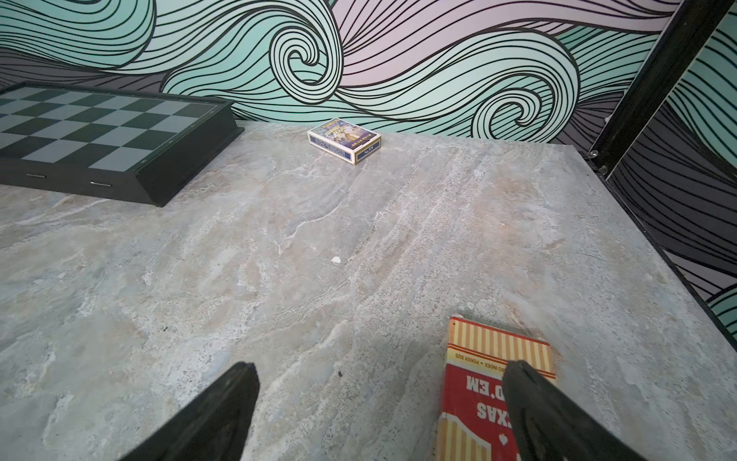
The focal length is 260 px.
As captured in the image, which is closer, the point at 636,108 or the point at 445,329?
the point at 445,329

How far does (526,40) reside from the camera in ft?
1.19

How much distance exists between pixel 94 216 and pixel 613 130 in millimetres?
690

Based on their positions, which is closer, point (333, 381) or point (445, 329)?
point (333, 381)

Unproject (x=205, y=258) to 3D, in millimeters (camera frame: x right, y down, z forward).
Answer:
(-155, 27, 238)

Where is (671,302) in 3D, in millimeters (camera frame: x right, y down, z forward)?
(250, 59, 216)

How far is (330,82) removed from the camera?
0.42 m

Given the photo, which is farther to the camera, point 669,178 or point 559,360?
point 669,178

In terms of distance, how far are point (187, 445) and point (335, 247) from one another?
190 mm

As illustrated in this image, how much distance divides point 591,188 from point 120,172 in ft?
1.79

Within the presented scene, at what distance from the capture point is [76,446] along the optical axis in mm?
147

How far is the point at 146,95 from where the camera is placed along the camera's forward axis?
15.62 inches

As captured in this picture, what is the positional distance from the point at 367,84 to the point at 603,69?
1.127ft

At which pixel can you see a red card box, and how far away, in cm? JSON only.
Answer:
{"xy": [474, 359], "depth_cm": 16.2}

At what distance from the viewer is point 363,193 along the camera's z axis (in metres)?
0.31

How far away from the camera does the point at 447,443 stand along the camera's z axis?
0.429ft

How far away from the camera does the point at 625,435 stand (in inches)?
6.04

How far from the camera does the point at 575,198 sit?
31.8cm
